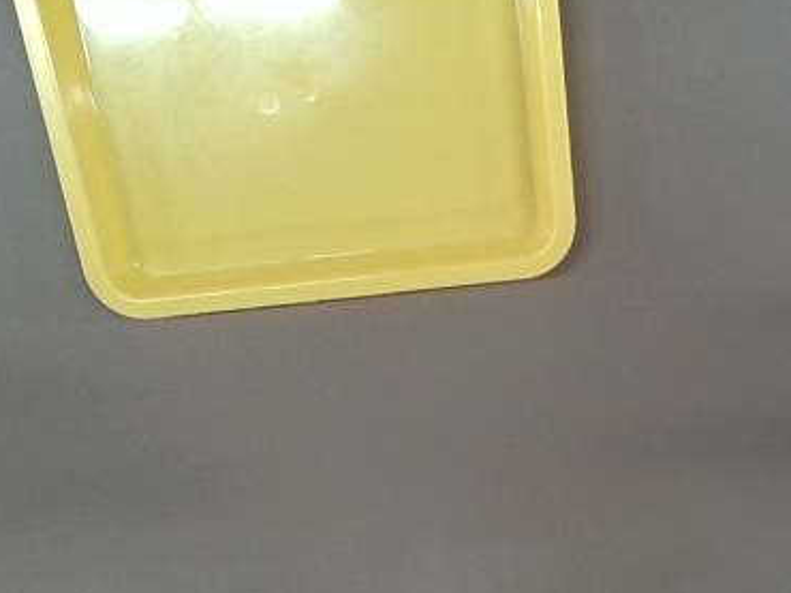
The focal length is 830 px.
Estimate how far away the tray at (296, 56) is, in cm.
53.1
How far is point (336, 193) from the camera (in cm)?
57.0
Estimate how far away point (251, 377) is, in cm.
60.8
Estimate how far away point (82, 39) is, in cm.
53.9
